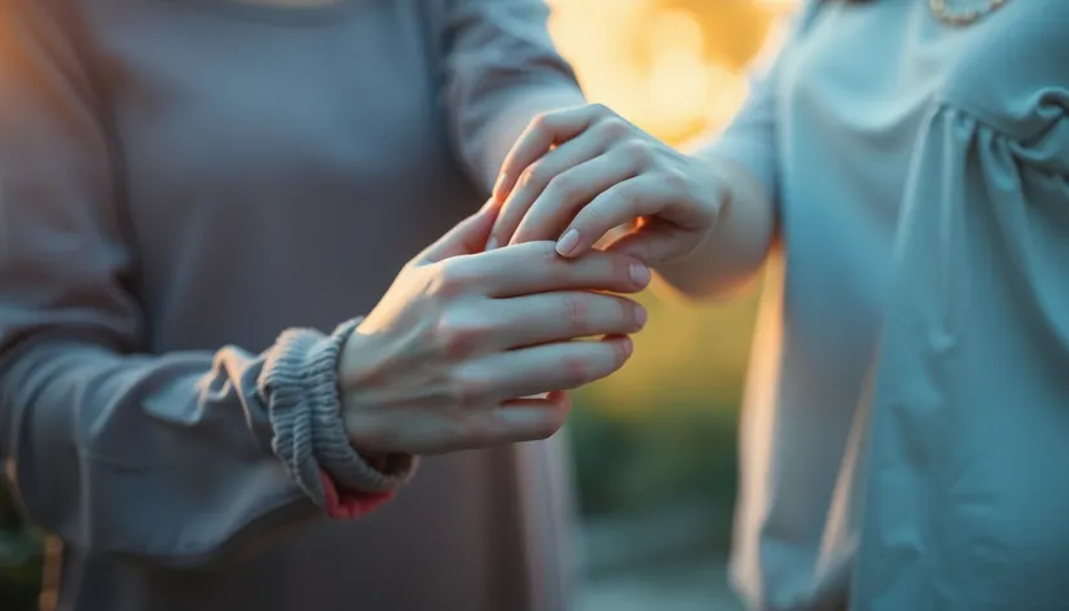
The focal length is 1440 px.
Looking at this photo, what's the depth of the gathered fabric cuff at column 322, row 427?
68.2 cm
Tell me how far into the scene the spot at pixel column 762, row 105 sits, measured from the camera.
89.7 cm
Please report the distance between the lens and the spot at pixel column 330, row 220.
82.3 cm
Camera-to-spot at pixel column 1023, row 88 range?
71.4 cm
For this image, determine the depth of the spot at pixel column 75, row 115.
78.6 cm
